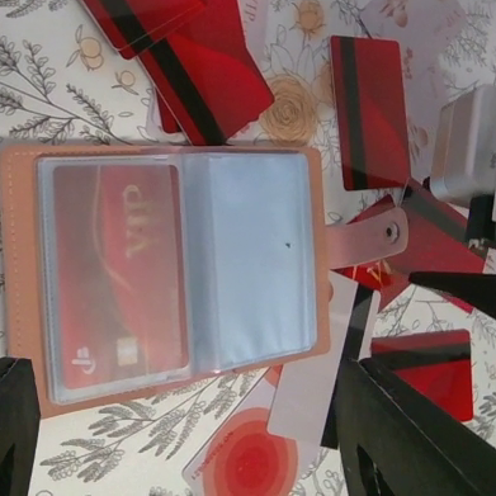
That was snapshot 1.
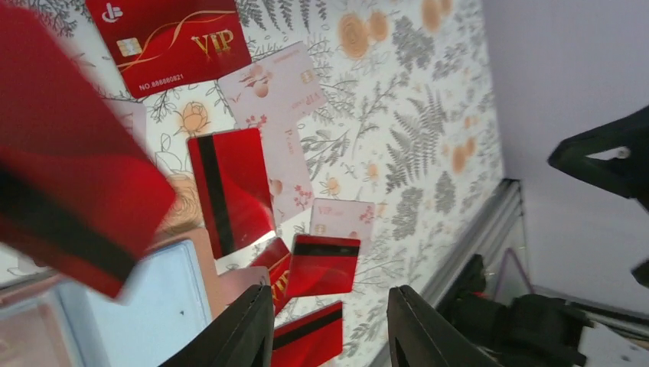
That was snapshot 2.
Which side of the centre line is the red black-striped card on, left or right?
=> left
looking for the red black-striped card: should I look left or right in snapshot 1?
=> right
